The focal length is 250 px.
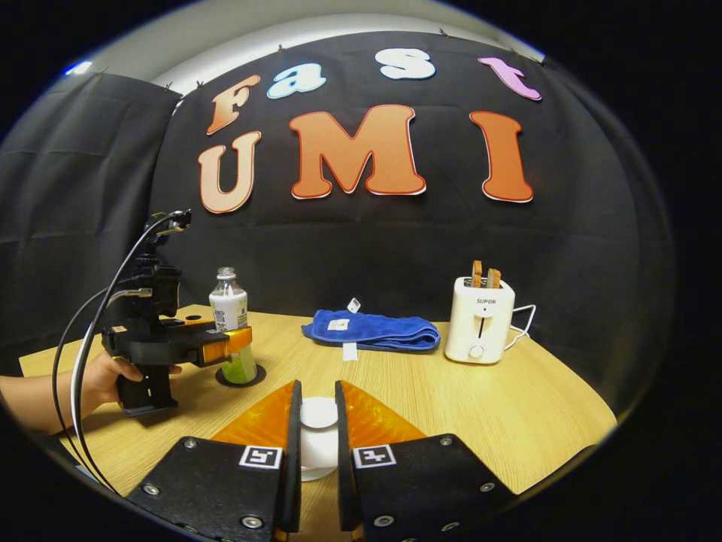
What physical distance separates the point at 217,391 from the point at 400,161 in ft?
2.293

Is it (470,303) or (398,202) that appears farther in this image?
(398,202)

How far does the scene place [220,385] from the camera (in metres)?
0.307

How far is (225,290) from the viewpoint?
304mm

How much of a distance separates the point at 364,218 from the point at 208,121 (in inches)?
34.96

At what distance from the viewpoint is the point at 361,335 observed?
0.532m

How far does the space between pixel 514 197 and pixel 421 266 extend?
33.8cm

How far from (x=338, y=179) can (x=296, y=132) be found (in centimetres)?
24.7

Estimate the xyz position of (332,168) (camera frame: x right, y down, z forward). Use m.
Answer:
(-0.070, -0.328, 0.619)

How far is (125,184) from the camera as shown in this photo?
61.3 cm

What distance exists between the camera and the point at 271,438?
0.252 ft

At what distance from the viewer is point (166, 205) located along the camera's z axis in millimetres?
783

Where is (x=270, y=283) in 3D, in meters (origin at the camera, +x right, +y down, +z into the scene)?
(-0.285, 0.044, 0.721)

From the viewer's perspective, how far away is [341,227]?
651 millimetres

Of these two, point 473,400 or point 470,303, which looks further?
point 470,303

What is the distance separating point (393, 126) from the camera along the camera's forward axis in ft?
1.818

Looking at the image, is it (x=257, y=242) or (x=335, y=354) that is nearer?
(x=335, y=354)
